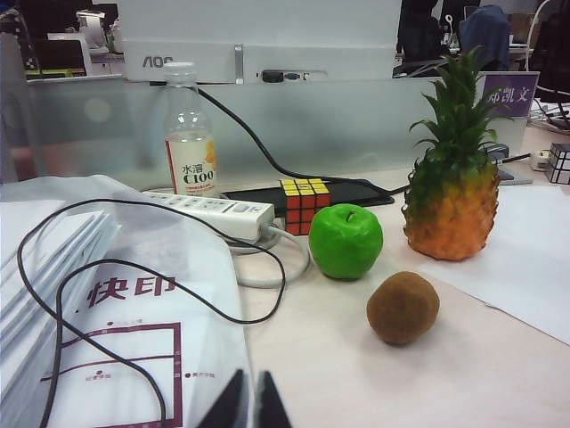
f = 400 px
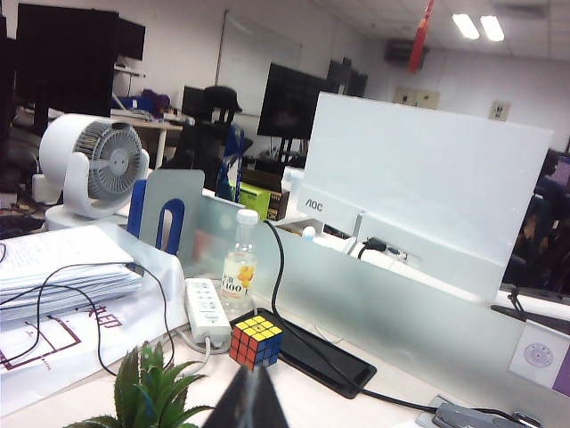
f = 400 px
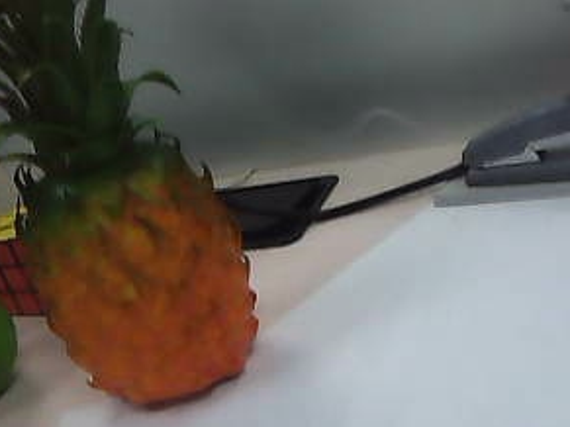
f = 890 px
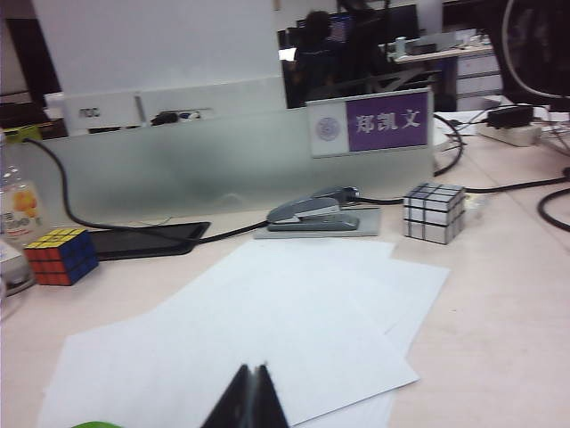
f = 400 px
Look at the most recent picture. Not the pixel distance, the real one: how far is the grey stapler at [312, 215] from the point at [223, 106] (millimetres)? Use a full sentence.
Between the grey stapler at [312, 215] and the point at [223, 106], the distance is 328 mm.
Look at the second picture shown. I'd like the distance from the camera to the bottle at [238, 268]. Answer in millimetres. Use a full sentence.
The bottle at [238, 268] appears at a camera distance of 764 mm.
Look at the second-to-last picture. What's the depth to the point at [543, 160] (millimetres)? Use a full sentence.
The point at [543, 160] appears at a camera distance of 552 mm.
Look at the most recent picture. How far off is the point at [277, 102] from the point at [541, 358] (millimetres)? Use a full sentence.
The point at [277, 102] lies at a distance from the point at [541, 358] of about 585 mm.
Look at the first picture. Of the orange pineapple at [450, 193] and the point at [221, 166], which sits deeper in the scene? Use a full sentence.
Of the orange pineapple at [450, 193] and the point at [221, 166], the more remote from the camera is the point at [221, 166].
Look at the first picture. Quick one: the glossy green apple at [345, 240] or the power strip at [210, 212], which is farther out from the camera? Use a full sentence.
Given the power strip at [210, 212] and the glossy green apple at [345, 240], the farther one from the lens is the power strip.
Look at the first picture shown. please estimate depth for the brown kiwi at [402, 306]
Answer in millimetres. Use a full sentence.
The estimated depth of the brown kiwi at [402, 306] from the camera is 324 mm.
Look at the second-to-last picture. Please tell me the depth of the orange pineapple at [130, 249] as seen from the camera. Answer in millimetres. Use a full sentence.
The distance between the lens and the orange pineapple at [130, 249] is 407 mm.
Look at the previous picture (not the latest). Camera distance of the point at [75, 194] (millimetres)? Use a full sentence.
The distance between the lens and the point at [75, 194] is 409 mm.
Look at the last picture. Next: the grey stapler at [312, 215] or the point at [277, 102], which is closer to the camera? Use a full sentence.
For the grey stapler at [312, 215] versus the point at [277, 102], closer to the camera is the grey stapler at [312, 215].
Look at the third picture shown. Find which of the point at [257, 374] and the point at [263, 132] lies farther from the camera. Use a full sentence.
Of the point at [257, 374] and the point at [263, 132], the more remote from the camera is the point at [263, 132].
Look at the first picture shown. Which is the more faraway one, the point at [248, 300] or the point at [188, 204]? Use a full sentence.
Measured from the camera, the farther of the point at [248, 300] and the point at [188, 204] is the point at [188, 204].
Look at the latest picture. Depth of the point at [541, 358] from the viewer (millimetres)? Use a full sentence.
From where the picture was taken, the point at [541, 358] is about 317 mm away.
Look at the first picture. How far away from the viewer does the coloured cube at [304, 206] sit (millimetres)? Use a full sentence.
Looking through the camera, the coloured cube at [304, 206] is about 506 mm away.
